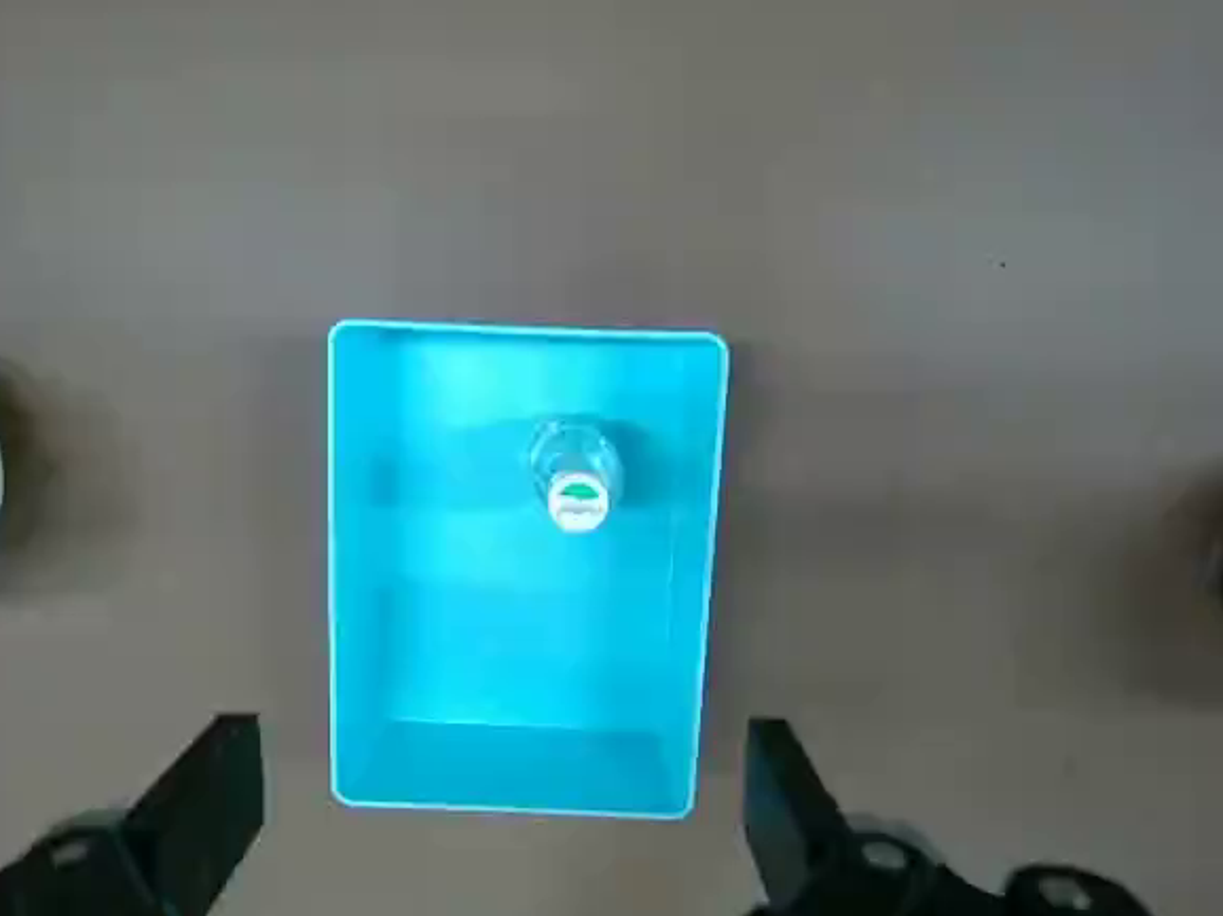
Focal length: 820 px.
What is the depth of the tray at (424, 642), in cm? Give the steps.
Real span ≈ 34.2 cm
Edges: (513, 810), (530, 326)
Apparent span = √((530 - 513)² + (810 - 326)²) = 484 px
Distance from the camera = focal length × real span / apparent span = 820 × 34.2 / 484 = 57.9 cm
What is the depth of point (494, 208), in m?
0.577
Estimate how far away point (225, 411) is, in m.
0.604
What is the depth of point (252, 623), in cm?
63.2
